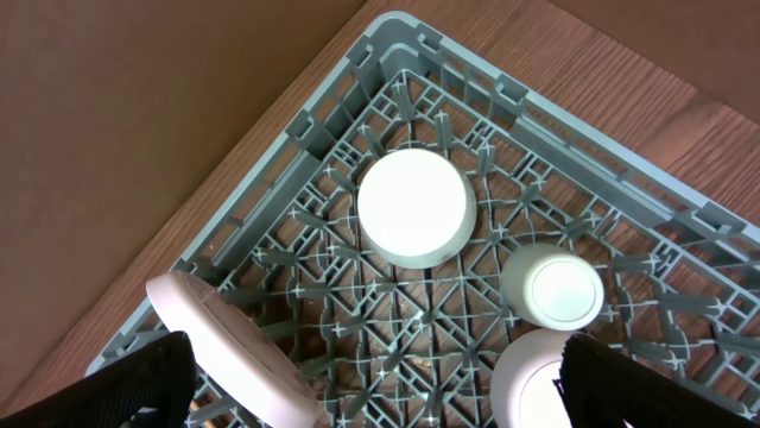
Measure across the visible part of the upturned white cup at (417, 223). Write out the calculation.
Actual span ≈ 11.0 cm
Opposite edges: (417, 149), (417, 268)
Span in the image = 268 − 149 = 119 px
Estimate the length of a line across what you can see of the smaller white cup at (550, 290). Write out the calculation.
Actual span ≈ 6.1 cm
Opposite edges: (534, 324), (569, 252)
Span in the image = √((569 − 534)² + (324 − 252)²) = 80 px
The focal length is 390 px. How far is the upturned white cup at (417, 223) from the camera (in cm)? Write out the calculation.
Depth = focal length × actual span ÷ span in the image = 390 × 11.0 ÷ 119 = 36.1 cm
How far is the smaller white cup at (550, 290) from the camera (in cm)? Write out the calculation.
Depth = focal length × actual span ÷ span in the image = 390 × 6.1 ÷ 80 = 29.7 cm
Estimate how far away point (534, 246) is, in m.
0.352
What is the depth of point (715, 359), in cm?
34.3
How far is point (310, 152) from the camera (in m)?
0.431
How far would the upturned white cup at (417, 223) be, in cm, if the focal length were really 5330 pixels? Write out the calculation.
Depth = focal length × actual span ÷ span in the image = 5330 × 11.0 ÷ 119 = 492.7 cm
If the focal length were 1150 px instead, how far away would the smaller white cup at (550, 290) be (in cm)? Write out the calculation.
Depth = focal length × actual span ÷ span in the image = 1150 × 6.1 ÷ 80 = 87.7 cm
